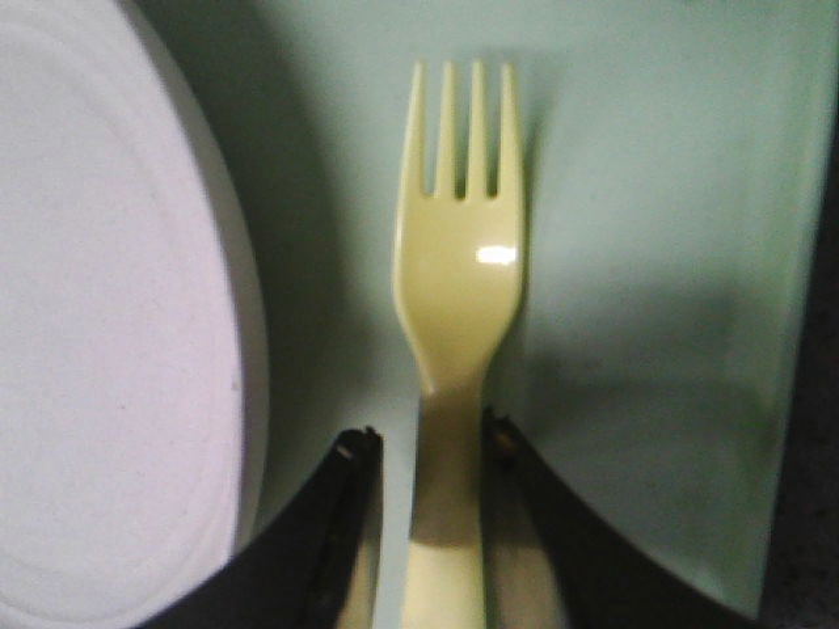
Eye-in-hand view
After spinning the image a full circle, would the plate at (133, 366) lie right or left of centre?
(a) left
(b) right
a

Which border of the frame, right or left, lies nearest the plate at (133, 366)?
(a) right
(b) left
b

